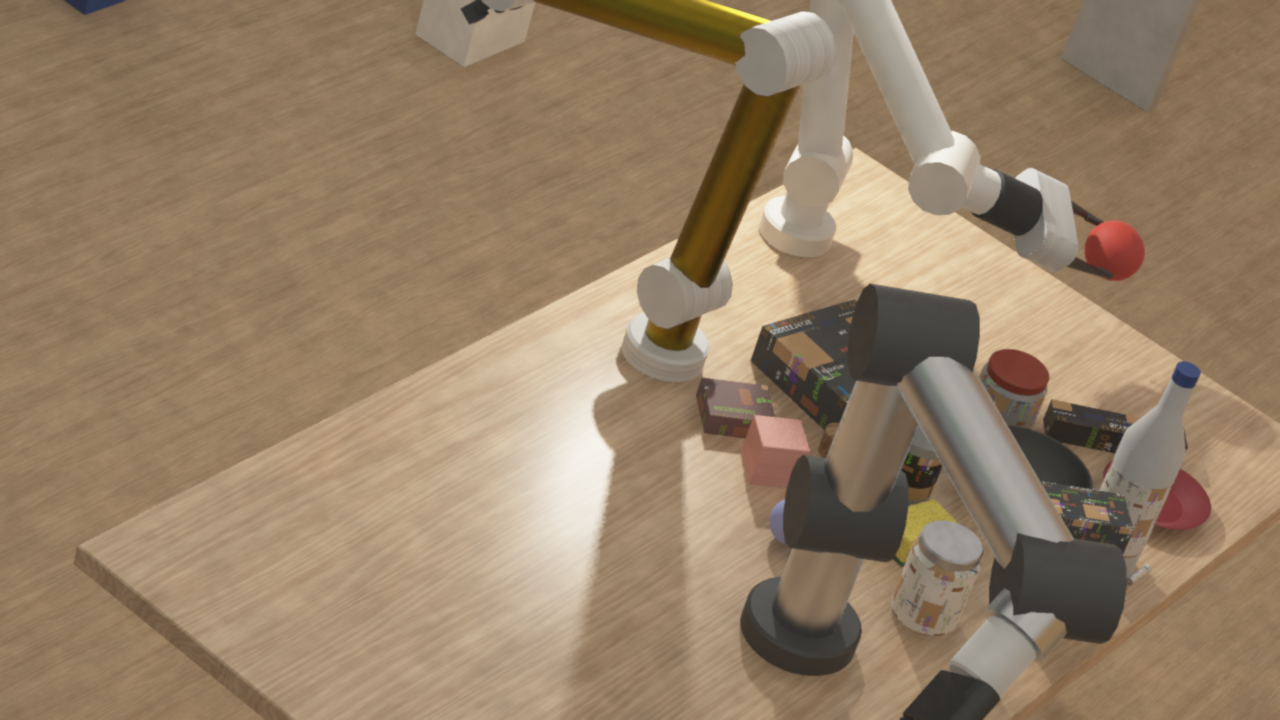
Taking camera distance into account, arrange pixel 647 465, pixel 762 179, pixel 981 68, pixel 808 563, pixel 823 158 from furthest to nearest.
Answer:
pixel 981 68, pixel 762 179, pixel 823 158, pixel 647 465, pixel 808 563

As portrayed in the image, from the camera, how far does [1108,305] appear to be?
611.8 centimetres

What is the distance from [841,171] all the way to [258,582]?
1103 millimetres

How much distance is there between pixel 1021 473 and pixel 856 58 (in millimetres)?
3294

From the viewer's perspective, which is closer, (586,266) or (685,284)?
(685,284)

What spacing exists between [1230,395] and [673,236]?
1.753m

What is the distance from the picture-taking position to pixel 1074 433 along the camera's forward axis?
415.9cm

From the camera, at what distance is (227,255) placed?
5.538 m

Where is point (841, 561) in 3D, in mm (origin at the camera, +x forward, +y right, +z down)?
(3614, 222, 222)

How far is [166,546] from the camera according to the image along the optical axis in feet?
11.744

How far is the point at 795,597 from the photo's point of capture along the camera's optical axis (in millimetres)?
3657

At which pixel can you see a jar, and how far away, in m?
[1016, 385], 4.074 m

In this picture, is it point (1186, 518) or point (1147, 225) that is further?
point (1147, 225)

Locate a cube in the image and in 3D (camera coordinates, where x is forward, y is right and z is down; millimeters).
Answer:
(773, 450), at (3905, 159, 108)

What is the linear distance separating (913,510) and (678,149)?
7.692 feet

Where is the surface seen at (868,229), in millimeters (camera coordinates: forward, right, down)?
(4452, 310, -177)

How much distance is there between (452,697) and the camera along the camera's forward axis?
3505 mm

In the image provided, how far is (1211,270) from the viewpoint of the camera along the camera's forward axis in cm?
631.1

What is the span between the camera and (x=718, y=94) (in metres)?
6.363
